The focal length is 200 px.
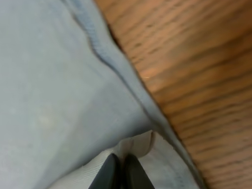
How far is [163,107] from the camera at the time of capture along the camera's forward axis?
0.443 feet

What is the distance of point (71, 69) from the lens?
149mm

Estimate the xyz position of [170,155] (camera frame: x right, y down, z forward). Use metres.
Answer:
(0.031, 0.042, 0.142)

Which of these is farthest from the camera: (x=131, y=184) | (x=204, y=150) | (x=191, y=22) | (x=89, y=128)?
(x=89, y=128)

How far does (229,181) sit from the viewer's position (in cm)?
13.6

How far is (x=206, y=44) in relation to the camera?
0.378 ft

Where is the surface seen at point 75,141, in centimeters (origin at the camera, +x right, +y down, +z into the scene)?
(-4.1, 3.9, 16.7)

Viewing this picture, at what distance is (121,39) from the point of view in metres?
0.130

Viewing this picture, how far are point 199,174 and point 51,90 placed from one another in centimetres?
12.6

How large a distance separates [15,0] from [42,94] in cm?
7.3

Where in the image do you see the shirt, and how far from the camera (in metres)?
[17, 73], 0.167 metres

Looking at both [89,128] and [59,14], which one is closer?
[59,14]

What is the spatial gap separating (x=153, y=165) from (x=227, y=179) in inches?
1.95

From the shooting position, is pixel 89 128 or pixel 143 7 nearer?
pixel 143 7

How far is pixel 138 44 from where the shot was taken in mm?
128

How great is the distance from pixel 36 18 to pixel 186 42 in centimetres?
10.7

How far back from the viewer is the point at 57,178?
188 millimetres

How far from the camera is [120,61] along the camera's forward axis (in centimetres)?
13.5
